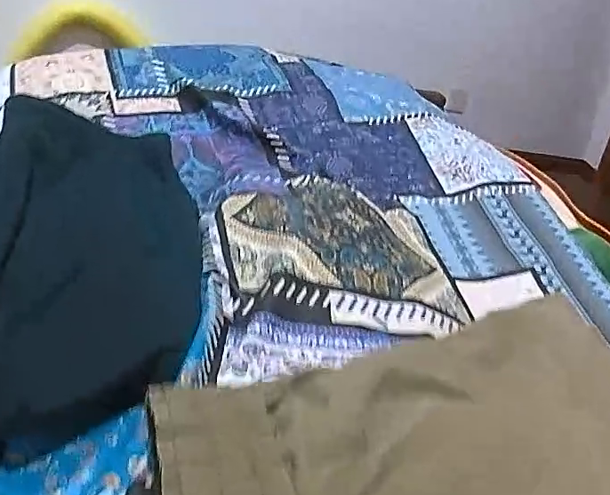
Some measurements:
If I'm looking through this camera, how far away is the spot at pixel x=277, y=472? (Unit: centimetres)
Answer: About 20.2 centimetres.
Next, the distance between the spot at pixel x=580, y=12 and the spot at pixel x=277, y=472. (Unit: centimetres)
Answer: About 229.8 centimetres.
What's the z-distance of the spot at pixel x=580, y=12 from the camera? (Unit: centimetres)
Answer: About 186.8 centimetres.
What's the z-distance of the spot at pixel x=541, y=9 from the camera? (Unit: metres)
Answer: About 1.810 metres.
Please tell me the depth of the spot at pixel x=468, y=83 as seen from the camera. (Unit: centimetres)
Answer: About 191.3 centimetres.
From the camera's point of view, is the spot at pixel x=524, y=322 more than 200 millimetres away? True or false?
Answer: True.
